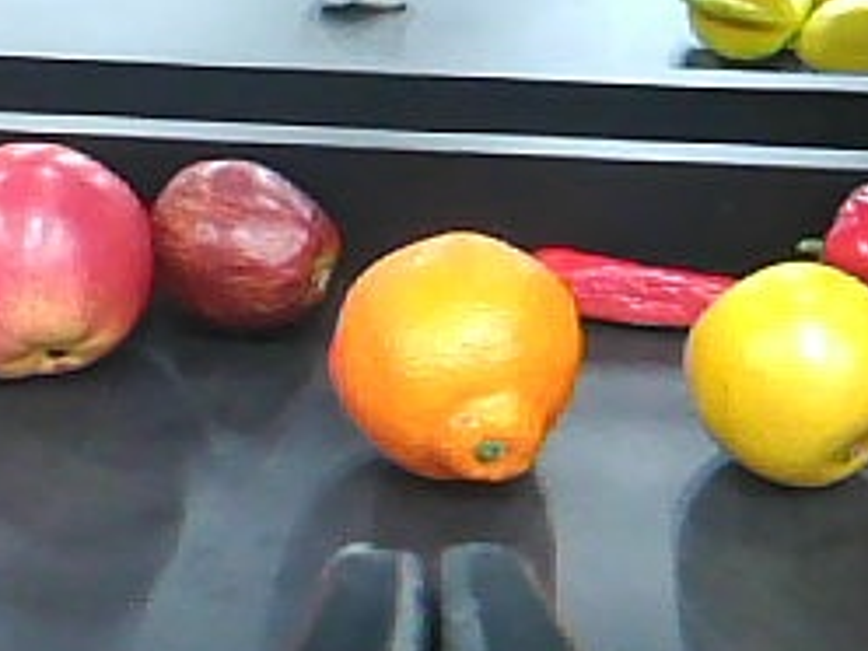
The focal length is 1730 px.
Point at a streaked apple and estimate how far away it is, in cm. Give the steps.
Pixel: (40, 239)
Edges: (36, 141), (36, 372)
Size in pixels = 372 - 141 = 231 px
Physical size ≈ 9.3 cm
Distance = focal length · physical size / size in pixels = 1730 · 9.3 / 231 = 69.6 cm
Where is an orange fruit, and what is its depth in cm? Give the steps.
Pixel: (453, 362)
Edges: (398, 464), (508, 245)
Size in pixels = √((508 - 398)² + (464 - 245)²) = 245 px
Physical size ≈ 8.9 cm
Distance = focal length · physical size / size in pixels = 1730 · 8.9 / 245 = 62.8 cm
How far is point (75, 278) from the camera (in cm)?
66.6
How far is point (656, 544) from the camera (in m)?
0.614
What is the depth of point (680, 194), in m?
0.801
